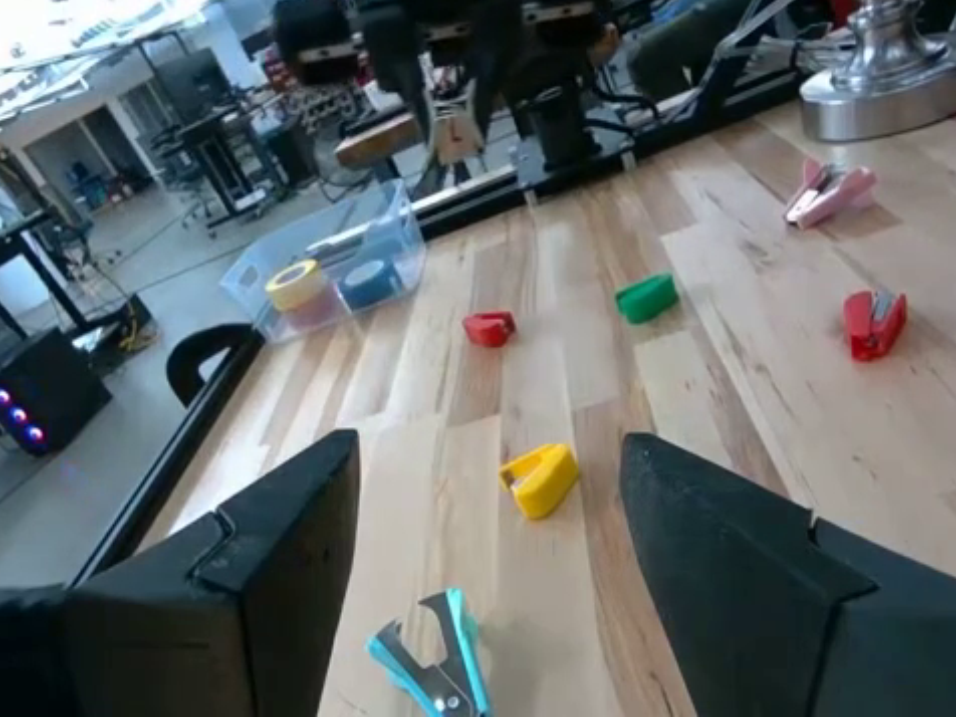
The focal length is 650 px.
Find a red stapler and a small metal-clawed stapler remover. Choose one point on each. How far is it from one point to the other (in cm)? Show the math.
Red stapler: pixel (489, 326), depth: about 48.3 cm
Small metal-clawed stapler remover: pixel (444, 685), depth: about 25.3 cm
Offset across the image: about 15.7 cm
Depth offset = 48.3 - 25.3 = 23.0 cm
Total distance = sqrt(offset across the image^2 + depth offset^2) = sqrt(15.7^2 + 23.0^2) = 27.8 cm
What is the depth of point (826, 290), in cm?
37.7
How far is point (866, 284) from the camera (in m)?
0.366
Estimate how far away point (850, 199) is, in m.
0.435
